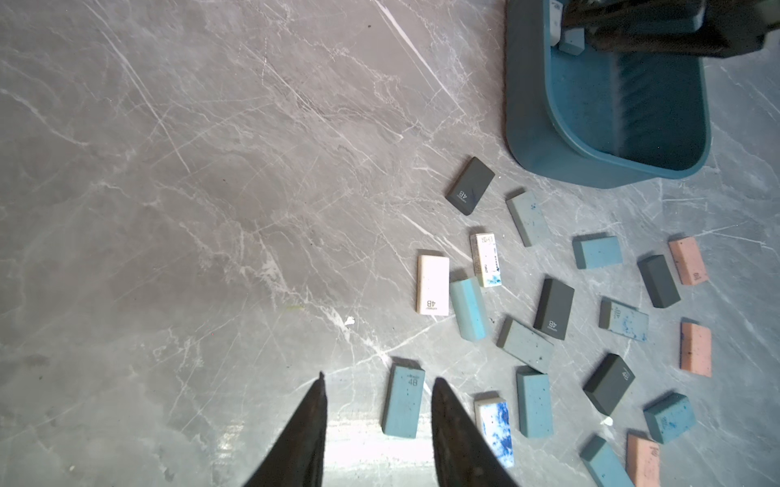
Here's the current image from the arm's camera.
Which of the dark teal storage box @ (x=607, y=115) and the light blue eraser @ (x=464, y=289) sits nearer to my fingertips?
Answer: the light blue eraser
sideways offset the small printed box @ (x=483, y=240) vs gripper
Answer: right: 8.6 centimetres
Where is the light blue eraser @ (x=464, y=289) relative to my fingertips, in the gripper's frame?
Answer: right: 6.6 centimetres, down: 4.5 centimetres, forward: 11.5 centimetres
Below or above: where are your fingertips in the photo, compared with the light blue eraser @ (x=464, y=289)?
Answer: below
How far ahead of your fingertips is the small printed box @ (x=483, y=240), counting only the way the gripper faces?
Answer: 14.2 centimetres
